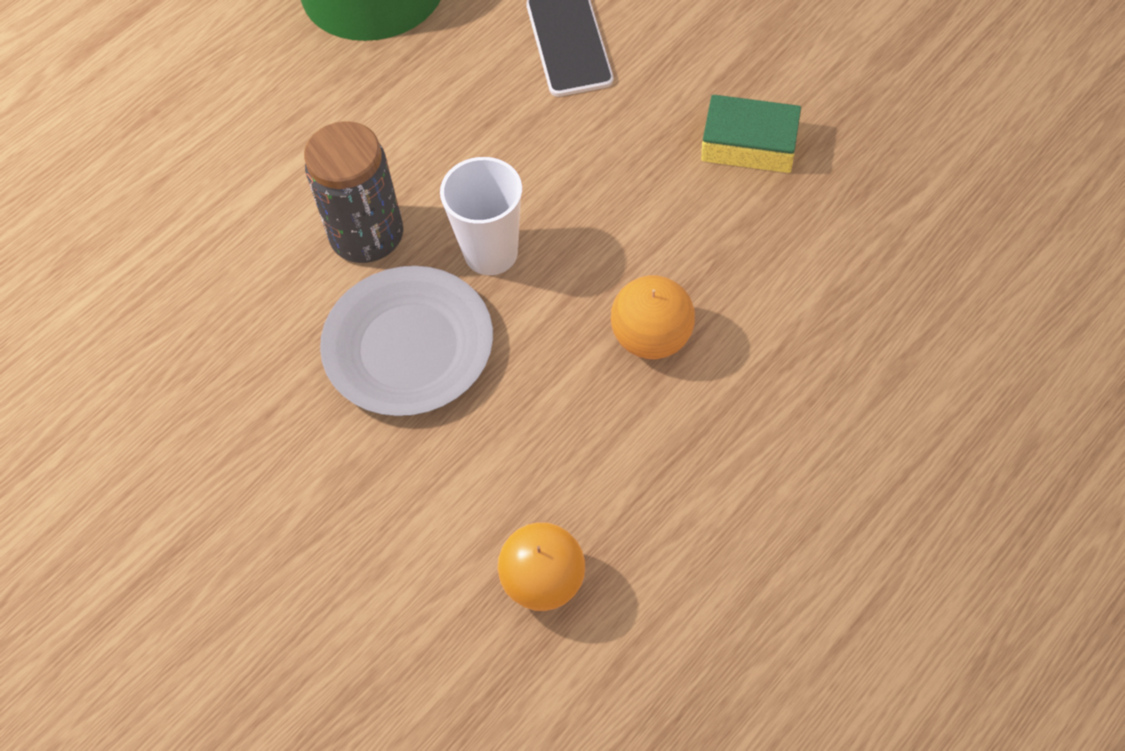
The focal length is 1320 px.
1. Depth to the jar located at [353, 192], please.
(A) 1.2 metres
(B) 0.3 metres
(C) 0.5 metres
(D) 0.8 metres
(A)
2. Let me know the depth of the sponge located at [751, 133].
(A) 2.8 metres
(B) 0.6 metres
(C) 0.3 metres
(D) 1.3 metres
(D)
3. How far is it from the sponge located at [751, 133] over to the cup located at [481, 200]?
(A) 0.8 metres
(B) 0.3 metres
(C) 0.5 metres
(B)
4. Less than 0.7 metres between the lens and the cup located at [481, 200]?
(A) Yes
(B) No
(B)
